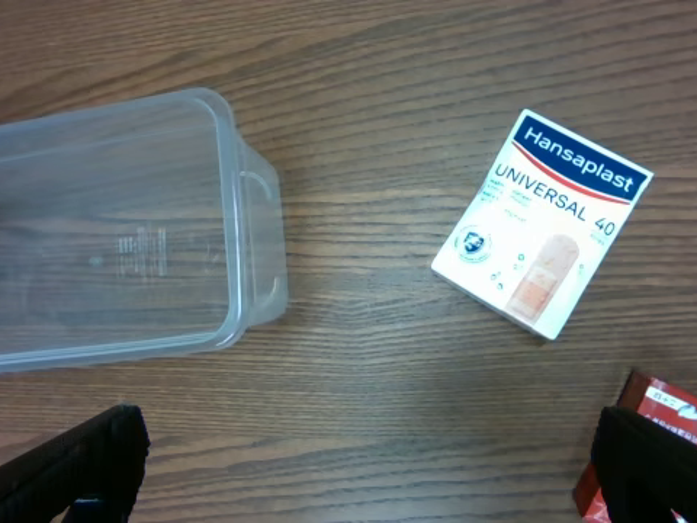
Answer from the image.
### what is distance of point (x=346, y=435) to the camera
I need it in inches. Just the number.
12.2

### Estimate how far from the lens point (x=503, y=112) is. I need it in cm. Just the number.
30.3

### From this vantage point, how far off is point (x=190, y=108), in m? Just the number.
0.247

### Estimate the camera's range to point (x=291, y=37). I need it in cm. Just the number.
34.0

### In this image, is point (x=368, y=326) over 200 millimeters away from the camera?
yes

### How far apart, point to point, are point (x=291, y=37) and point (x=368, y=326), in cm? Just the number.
21.4

